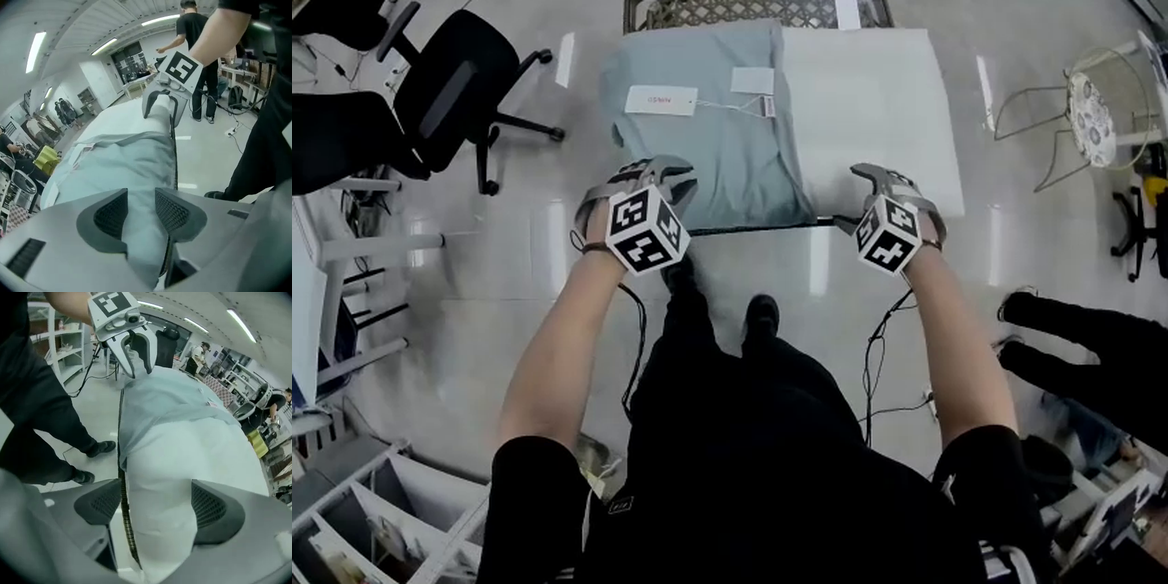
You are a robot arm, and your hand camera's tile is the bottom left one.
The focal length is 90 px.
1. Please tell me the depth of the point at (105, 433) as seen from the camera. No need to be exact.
0.95 meters
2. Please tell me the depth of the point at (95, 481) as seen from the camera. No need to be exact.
0.70 meters
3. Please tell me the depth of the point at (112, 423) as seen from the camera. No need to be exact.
1.04 meters
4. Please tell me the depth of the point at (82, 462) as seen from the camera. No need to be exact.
0.75 meters
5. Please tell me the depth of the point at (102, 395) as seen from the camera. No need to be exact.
1.27 meters
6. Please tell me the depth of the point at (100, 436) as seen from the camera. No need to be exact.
0.92 meters
